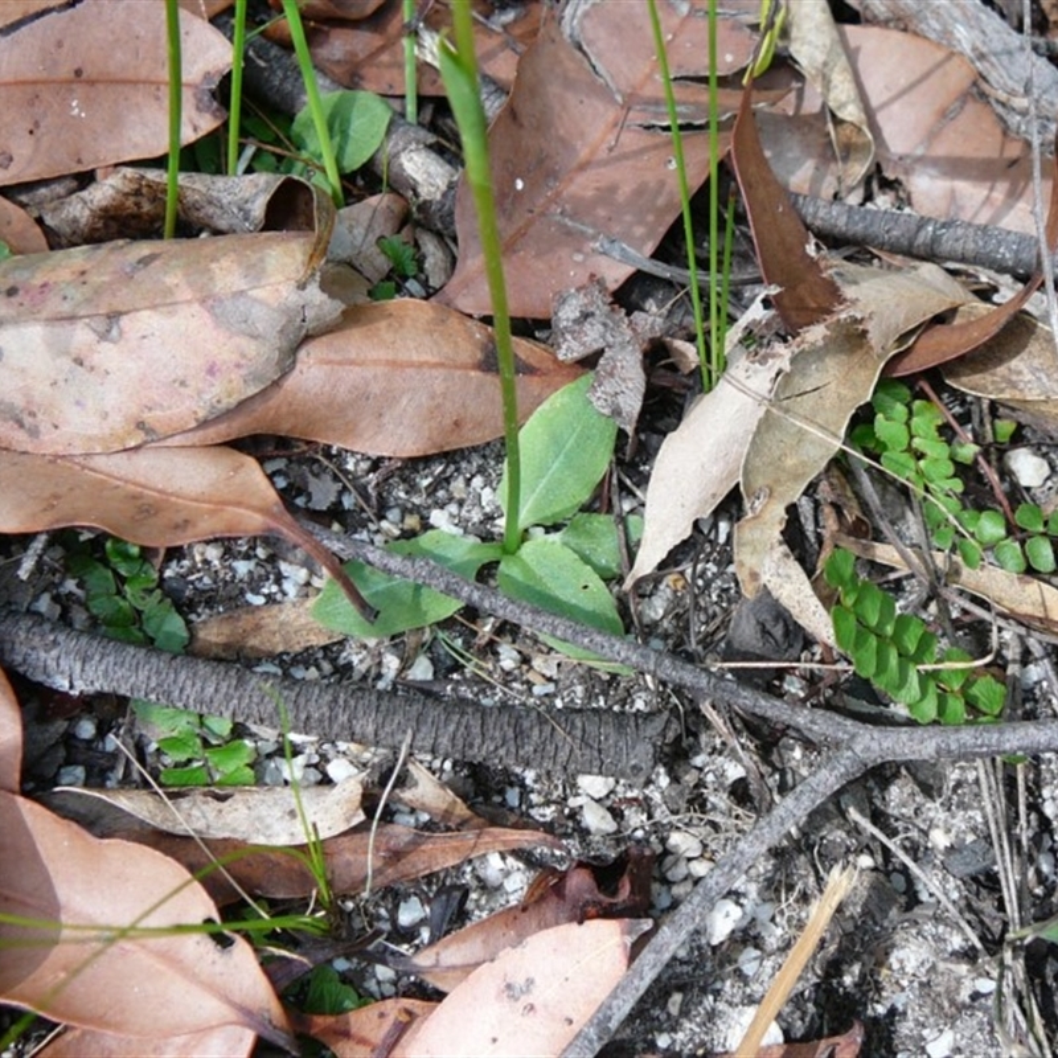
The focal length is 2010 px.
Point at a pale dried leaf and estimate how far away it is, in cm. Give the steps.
Pixel: (393, 386)
Opposite edges: (167, 442), (579, 370)
Apparent size = √((579 − 167)² + (442 − 370)²) = 418 px
True size ≈ 7.9 cm
Distance from the camera = focal length × true size ÷ apparent size = 2010 × 7.9 ÷ 418 = 38.0 cm
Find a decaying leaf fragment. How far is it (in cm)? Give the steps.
Pixel: (825, 414)
Opposite edges: (743, 591), (892, 274)
Apparent size = √((892 − 743)² + (591 − 274)²) = 350 px
True size ≈ 6.7 cm
Distance from the camera = focal length × true size ÷ apparent size = 2010 × 6.7 ÷ 350 = 38.5 cm
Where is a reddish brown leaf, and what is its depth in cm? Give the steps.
Pixel: (341, 857)
Opposite edges: (131, 837), (560, 845)
Apparent size = √((560 − 131)² + (845 − 837)²) = 429 px
True size ≈ 7.7 cm
Distance from the camera = focal length × true size ÷ apparent size = 2010 × 7.7 ÷ 429 = 36.1 cm
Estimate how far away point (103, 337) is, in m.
0.36
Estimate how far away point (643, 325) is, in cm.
39.3
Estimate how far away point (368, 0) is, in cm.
41.7
